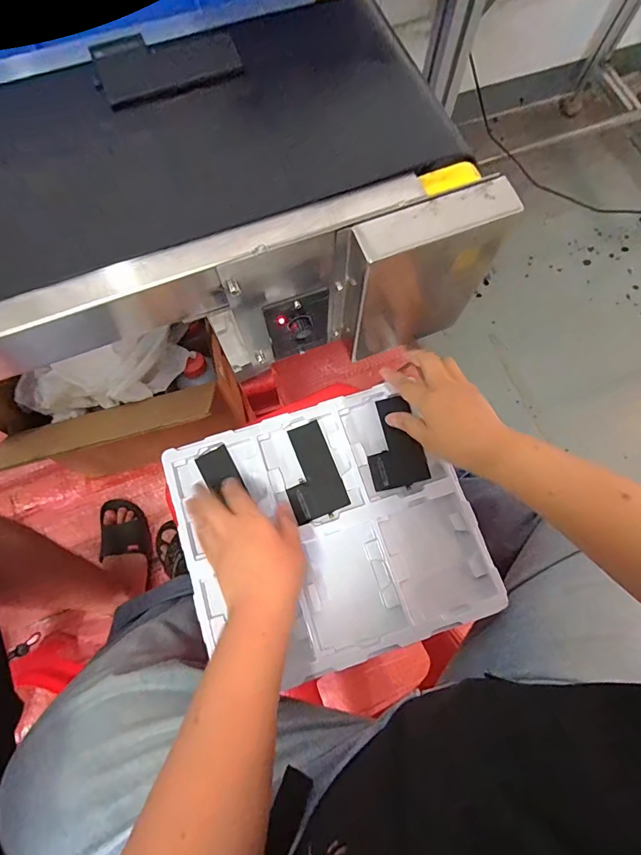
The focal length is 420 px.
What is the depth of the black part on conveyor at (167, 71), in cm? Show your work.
Edge pixels: (97, 81), (235, 46)
Physical span ≈ 11.3 cm
Span in the image = √((235 - 97)² + (81 - 46)²) = 142 px
Depth = focal length · physical span / span in the image = 420 · 11.3 / 142 = 33.4 cm
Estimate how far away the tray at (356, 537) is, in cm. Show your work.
Edge pixels: (193, 596), (471, 504)
Physical span ≈ 33.0 cm
Span in the image = √((471 - 193)² + (596 - 504)²) = 293 px
Depth = focal length · physical span / span in the image = 420 · 33.0 / 293 = 47.3 cm
